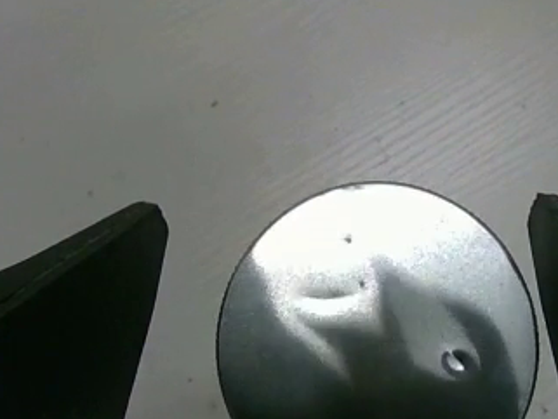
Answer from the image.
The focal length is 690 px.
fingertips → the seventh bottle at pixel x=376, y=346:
0.035 metres
